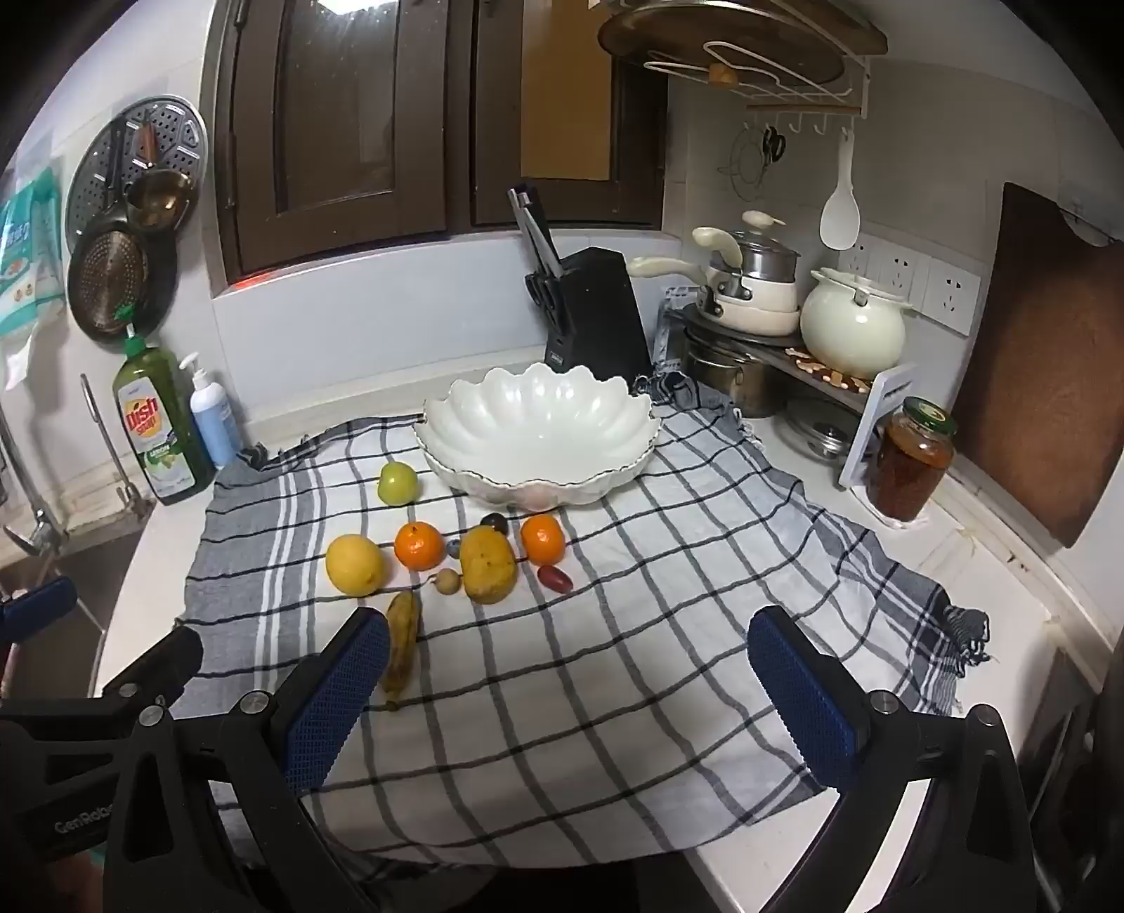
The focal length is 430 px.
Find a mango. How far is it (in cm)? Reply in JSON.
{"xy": [489, 564], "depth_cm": 36.0}
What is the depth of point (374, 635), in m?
0.094
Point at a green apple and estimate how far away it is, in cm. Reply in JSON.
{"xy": [397, 483], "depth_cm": 44.3}
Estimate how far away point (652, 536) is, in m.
0.437
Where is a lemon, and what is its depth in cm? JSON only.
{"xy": [355, 564], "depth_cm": 33.7}
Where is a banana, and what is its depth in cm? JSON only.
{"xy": [402, 643], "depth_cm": 30.3}
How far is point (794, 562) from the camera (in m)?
0.401
